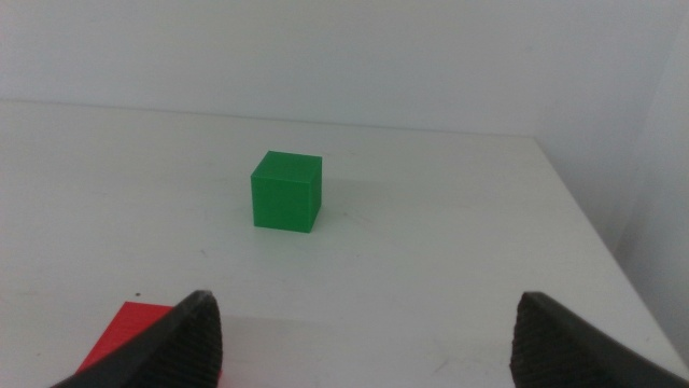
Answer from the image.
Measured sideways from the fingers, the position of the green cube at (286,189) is 55 mm left.
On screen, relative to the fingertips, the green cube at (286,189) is higher.
